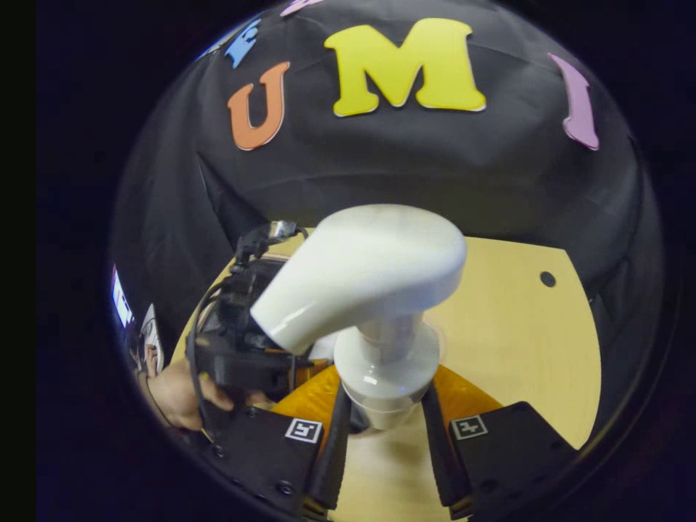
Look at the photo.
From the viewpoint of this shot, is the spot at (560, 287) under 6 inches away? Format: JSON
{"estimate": false}
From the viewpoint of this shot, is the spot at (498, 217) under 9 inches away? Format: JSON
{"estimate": false}
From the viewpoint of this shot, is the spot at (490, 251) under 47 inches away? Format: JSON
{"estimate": true}
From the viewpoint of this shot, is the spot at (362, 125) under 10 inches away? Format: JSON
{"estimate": false}
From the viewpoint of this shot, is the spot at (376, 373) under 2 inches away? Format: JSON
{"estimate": false}
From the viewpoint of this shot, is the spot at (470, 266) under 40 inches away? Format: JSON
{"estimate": true}
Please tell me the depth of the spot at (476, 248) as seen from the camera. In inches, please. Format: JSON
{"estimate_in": 20.2}
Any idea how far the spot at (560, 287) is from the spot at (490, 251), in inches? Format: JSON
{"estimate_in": 7.8}
